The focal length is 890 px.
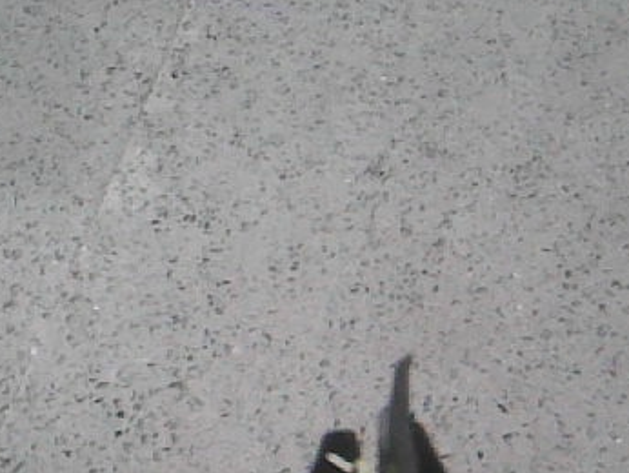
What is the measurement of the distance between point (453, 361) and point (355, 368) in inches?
1.15

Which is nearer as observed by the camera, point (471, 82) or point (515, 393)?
point (515, 393)

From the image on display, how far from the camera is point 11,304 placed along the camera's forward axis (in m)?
0.268

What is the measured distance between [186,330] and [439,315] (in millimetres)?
76

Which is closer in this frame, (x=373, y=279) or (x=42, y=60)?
(x=373, y=279)

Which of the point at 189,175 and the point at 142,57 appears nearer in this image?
the point at 189,175

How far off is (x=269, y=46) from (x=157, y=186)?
7.9cm

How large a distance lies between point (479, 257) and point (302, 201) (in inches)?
2.39

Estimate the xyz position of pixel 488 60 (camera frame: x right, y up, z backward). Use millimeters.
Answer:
(67, 67, -342)

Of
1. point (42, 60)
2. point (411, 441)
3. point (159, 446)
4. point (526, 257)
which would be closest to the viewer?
point (411, 441)

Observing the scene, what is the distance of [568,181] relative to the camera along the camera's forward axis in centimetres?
30.6

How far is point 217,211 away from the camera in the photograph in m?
0.292

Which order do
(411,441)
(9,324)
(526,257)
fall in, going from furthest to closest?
(526,257), (9,324), (411,441)

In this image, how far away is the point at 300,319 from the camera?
0.880 ft

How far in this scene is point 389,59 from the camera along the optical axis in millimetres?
340

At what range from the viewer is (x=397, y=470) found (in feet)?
0.324

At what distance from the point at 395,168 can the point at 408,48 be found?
62 millimetres

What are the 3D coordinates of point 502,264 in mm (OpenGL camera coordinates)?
(60, -9, -283)

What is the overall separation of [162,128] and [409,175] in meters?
0.087

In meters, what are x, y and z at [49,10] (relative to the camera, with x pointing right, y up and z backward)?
(-0.100, 0.086, -0.348)

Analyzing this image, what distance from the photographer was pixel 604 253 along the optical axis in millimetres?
287

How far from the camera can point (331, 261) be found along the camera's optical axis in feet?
0.924

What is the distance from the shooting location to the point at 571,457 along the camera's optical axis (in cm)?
24.4
